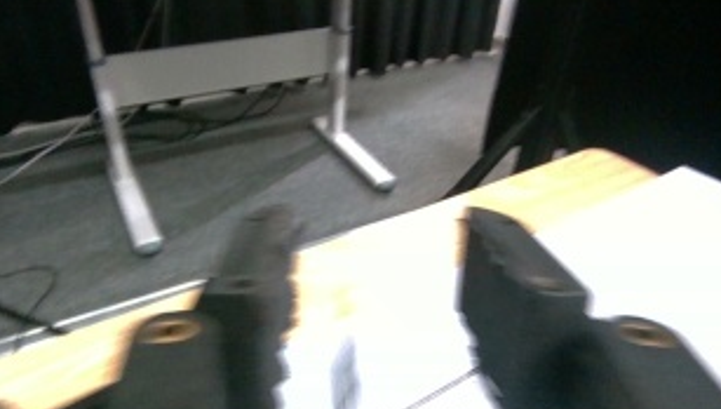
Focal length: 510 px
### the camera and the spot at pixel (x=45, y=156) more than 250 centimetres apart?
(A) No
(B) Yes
A

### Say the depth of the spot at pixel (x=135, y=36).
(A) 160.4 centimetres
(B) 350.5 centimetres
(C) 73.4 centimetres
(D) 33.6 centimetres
A

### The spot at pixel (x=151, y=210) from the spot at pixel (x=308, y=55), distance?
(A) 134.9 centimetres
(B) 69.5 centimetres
B

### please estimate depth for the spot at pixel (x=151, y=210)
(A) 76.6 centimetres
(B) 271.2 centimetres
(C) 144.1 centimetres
C

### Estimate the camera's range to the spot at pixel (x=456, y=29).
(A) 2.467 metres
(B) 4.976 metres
A

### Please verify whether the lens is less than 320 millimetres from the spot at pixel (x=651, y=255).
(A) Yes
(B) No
B

